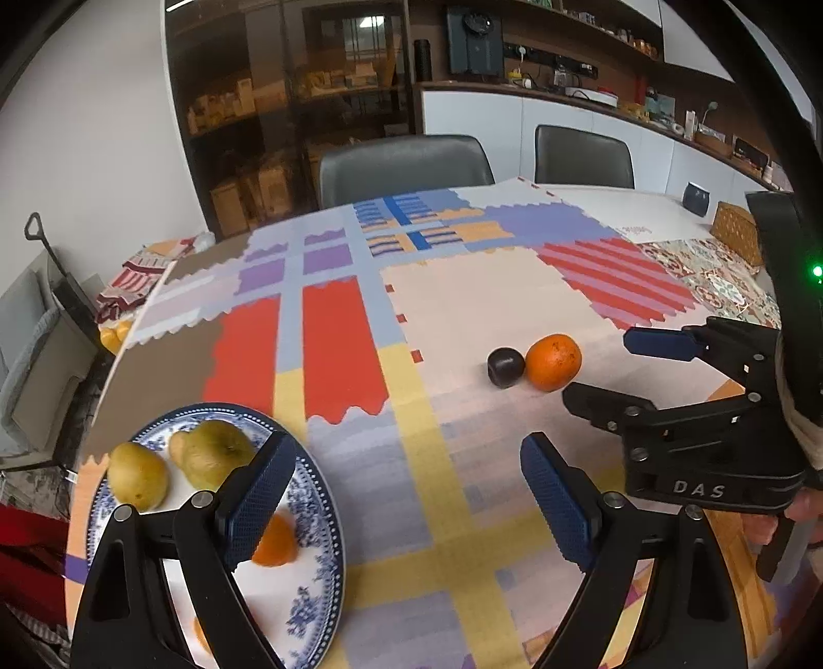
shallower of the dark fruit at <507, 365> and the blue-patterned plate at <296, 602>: The blue-patterned plate
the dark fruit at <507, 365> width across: 27 millimeters
